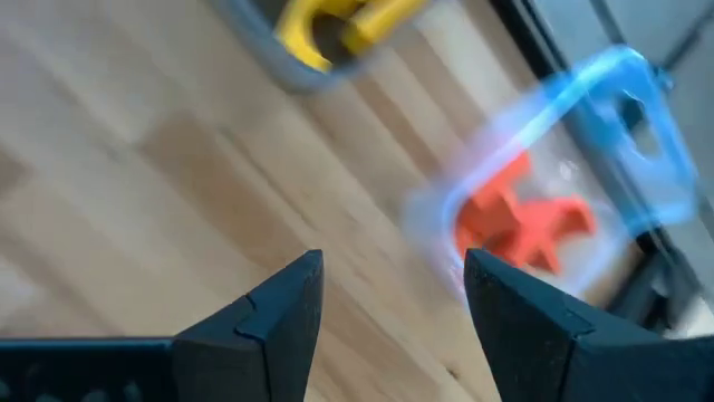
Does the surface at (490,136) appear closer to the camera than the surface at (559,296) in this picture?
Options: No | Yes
No
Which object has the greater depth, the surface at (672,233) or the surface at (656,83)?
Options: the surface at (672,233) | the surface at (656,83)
the surface at (672,233)
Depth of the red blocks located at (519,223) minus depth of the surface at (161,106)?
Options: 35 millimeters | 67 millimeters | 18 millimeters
67 millimeters
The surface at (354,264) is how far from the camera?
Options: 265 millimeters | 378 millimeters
265 millimeters
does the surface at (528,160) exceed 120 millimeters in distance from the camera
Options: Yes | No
Yes
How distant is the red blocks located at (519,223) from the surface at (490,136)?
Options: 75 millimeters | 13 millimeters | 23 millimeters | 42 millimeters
75 millimeters
